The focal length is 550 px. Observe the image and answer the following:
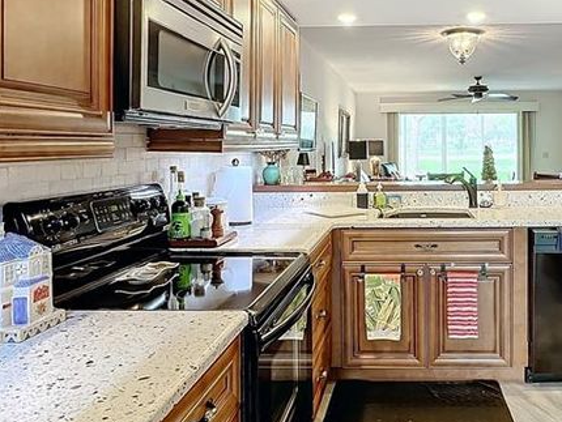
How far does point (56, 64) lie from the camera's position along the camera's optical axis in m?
1.31

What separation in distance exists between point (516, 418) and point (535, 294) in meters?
0.65

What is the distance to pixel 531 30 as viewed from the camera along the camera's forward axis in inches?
173

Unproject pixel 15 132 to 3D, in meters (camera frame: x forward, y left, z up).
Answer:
(1.18, 0.49, 0.16)

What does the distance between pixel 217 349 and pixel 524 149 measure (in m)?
9.58

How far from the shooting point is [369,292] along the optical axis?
3053 millimetres

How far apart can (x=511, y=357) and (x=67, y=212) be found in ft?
7.76

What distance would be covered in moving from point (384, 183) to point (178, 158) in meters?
1.50

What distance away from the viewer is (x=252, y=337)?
58.9 inches

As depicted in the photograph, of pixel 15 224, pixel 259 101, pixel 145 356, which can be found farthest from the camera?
pixel 259 101

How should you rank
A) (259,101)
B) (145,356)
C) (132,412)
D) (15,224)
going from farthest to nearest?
(259,101)
(15,224)
(145,356)
(132,412)

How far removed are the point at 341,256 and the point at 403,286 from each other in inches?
14.8

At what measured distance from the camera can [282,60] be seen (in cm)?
338

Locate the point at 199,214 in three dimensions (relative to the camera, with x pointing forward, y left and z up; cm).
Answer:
(256, 33, 0)

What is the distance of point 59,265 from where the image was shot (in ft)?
5.62

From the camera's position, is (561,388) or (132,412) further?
(561,388)

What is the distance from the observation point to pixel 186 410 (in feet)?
3.87

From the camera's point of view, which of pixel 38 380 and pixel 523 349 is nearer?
pixel 38 380

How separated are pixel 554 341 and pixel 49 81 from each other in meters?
2.75

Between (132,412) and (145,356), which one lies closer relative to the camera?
(132,412)

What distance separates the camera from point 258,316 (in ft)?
4.98

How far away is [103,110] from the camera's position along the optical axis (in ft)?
4.95

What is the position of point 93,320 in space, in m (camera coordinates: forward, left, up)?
(1.47, 0.42, -0.25)
